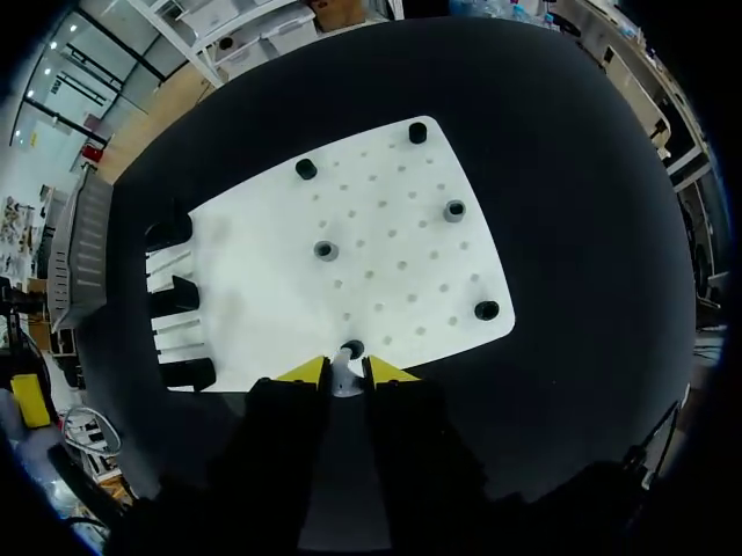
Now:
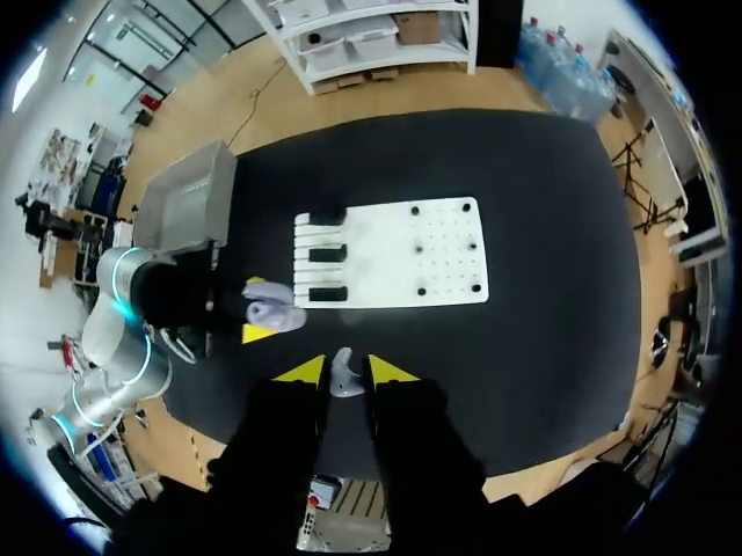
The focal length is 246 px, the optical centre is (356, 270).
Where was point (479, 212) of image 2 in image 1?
[446, 137]
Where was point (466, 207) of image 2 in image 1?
[418, 133]
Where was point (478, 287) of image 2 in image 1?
[490, 305]
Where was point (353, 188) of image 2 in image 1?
[210, 171]
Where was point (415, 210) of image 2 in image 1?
[307, 167]
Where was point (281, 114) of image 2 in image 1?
hidden
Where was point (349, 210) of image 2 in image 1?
[198, 210]
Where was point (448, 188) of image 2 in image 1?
[371, 113]
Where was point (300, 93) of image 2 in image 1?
hidden
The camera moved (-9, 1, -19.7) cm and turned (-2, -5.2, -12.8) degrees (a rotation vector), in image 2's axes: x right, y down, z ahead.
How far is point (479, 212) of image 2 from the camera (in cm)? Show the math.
Match in image 1: (446, 137)
Lens distortion: too large to triangulate
Estimated depth ≈ 33.4 cm
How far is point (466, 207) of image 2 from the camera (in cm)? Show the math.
Match in image 1: (418, 133)
Lens distortion: too large to triangulate
Estimated depth ≈ 32.6 cm
